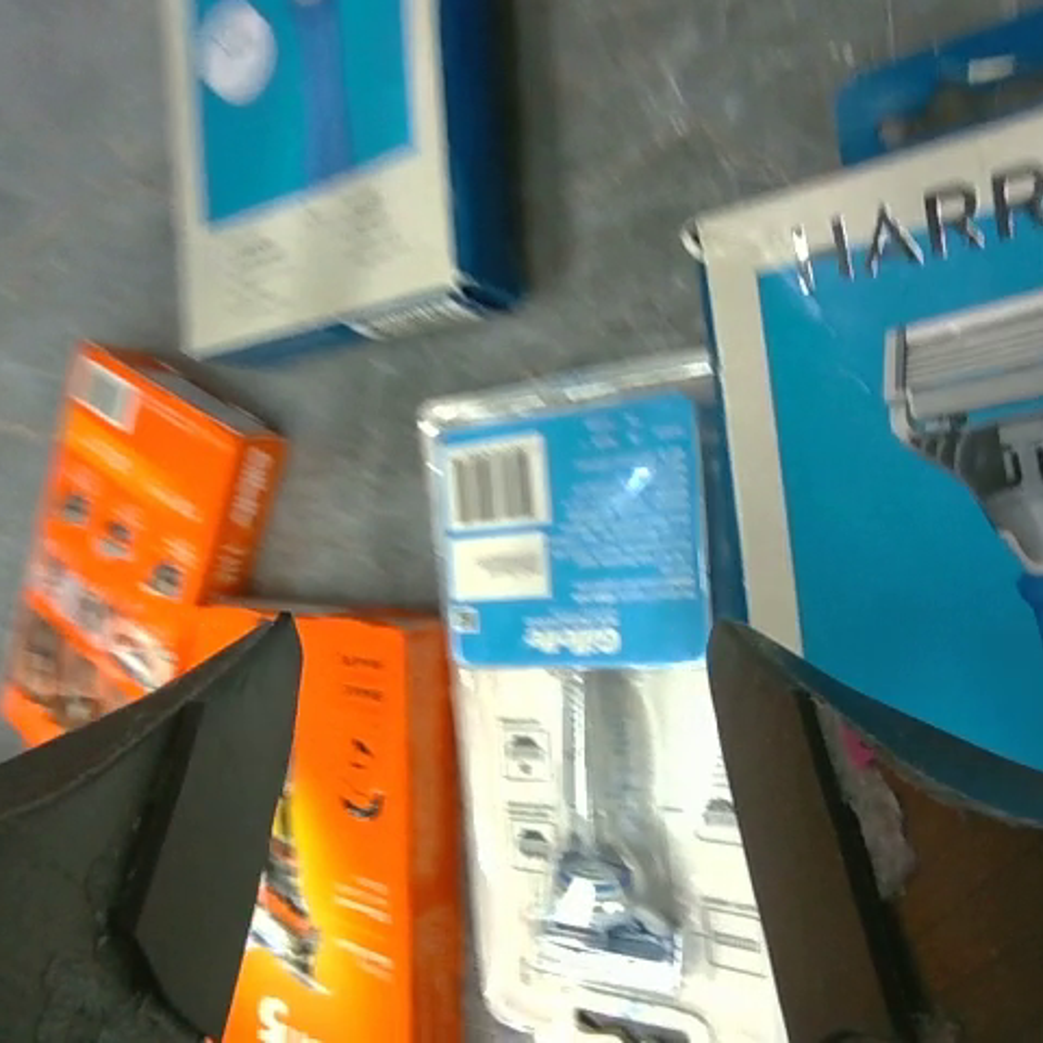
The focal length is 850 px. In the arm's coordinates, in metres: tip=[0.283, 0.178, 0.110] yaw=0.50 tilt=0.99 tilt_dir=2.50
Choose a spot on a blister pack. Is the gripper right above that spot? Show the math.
Blister pack: at (587, 555)
Going straight down, the gripper lands at: (665, 605)
Gap right in the picture ≈ -0.023 m
Gap up in the picture ≈ 0.012 m
Picture right, in the arm's axes = (cos(yaw), sin(yaw)) = (cos(0.50), sin(0.50)) = (0.878, 0.479)
Picture up, in the arm's axes = (-sin(yaw), cos(yaw)) = (-0.479, 0.878)
Move = gap right × picture right + gap up × picture up = -0.023 × (0.878, 0.479) + 0.012 × (-0.479, 0.878) = (-0.026, 0.000) m
New position = tip + move = (0.283, 0.178) + (-0.026, 0.000) = (0.257, 0.178) m
Distance to move = √((-0.026)² + 0.000²) = 0.026 m
Lined up (within 0.02 m)? 0.026 ≥ 0.02, so no
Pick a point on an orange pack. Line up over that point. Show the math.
Orange pack: at (161, 472)
Going straight down, the gripper lands at: (665, 605)
Gap right in the picture ≈ -0.193 m
Gap up in the picture ≈ 0.041 m
Picture right, in the arm's axes = (cos(yaw), sin(yaw)) = (cos(0.50), sin(0.50)) = (0.878, 0.479)
Picture up, in the arm's axes = (-sin(yaw), cos(yaw)) = (-0.479, 0.878)
Move = gap right × picture right + gap up × picture up = -0.193 × (0.878, 0.479) + 0.041 × (-0.479, 0.878) = (-0.189, -0.056) m
New position = tip + move = (0.283, 0.178) + (-0.189, -0.056) = (0.094, 0.122) m
Distance to move = √((-0.189)² + (-0.056)²) = 0.197 m
Lined up to begin with (within 0.02 m)? 0.197 ≥ 0.02, so no
